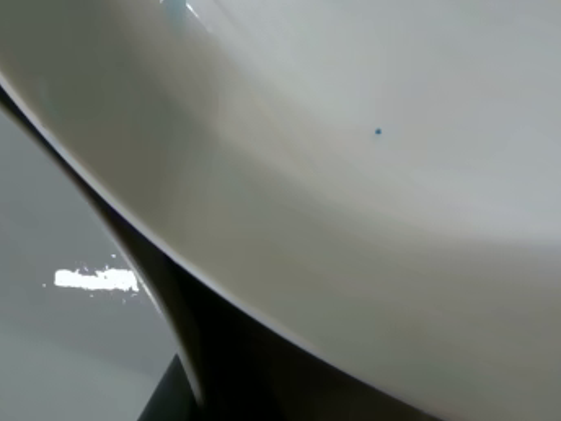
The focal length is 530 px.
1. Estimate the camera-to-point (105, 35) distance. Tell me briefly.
Looks like 6.8 cm.
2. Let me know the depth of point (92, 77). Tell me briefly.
6.7 cm from the camera.
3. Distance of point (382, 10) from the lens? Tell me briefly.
6.7 cm from the camera.
